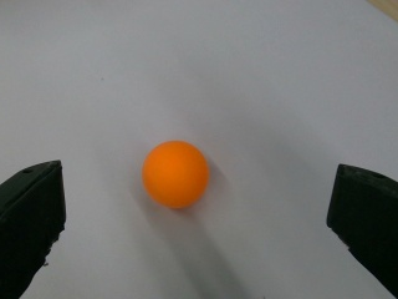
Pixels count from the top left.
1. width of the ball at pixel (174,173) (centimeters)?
Approximately 4 centimeters.
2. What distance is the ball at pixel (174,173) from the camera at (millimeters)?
Approximately 146 millimeters.
